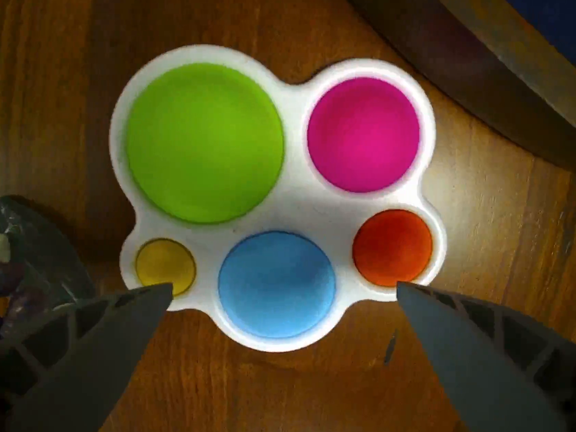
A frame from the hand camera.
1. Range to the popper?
0.128 m
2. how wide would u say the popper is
0.115 m
